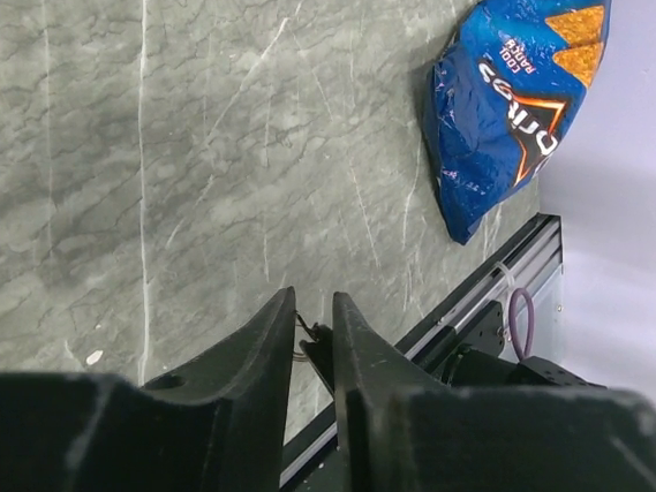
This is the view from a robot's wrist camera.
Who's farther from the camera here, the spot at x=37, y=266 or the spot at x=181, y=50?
The spot at x=181, y=50
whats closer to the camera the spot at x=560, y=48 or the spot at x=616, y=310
The spot at x=560, y=48
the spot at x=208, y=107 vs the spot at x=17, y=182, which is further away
The spot at x=208, y=107
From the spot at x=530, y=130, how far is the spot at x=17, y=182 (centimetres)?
38.0 centimetres
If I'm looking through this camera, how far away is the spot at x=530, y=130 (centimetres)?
39.5 centimetres
